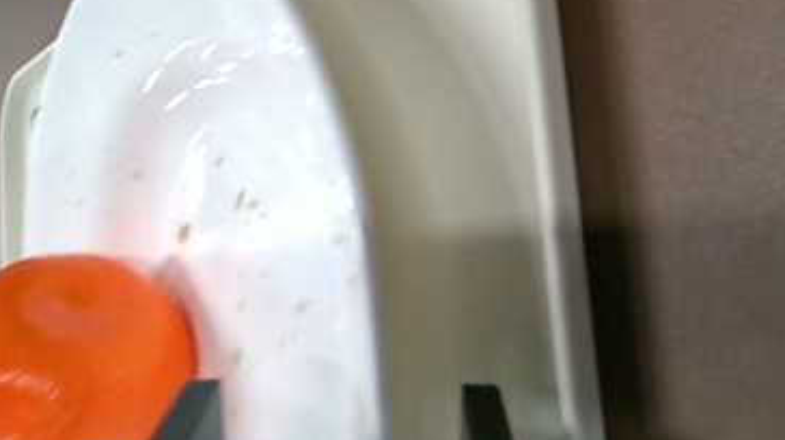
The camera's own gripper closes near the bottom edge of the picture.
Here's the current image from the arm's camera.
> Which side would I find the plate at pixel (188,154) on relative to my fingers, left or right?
Left
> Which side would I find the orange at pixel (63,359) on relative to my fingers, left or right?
Left
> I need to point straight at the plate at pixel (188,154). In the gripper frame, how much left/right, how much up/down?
Left by 5.1 centimetres, then up by 4.1 centimetres
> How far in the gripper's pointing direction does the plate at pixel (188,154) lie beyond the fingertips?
9.4 centimetres
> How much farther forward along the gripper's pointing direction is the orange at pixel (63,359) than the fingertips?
5.4 centimetres
